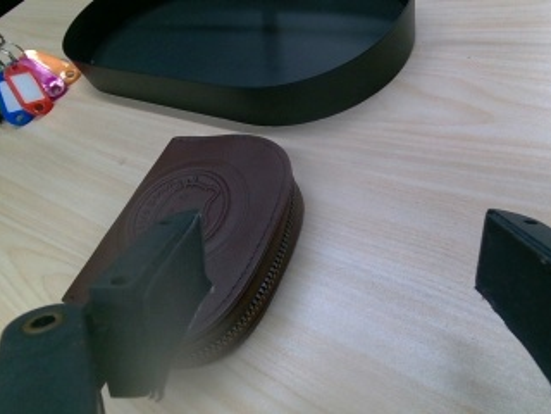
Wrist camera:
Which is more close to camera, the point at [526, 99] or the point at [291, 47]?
the point at [526, 99]
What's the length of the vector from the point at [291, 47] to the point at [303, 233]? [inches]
6.0 in
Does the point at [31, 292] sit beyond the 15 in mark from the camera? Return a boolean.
false
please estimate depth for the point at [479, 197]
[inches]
6.2 in
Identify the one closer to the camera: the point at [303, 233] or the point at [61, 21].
the point at [303, 233]
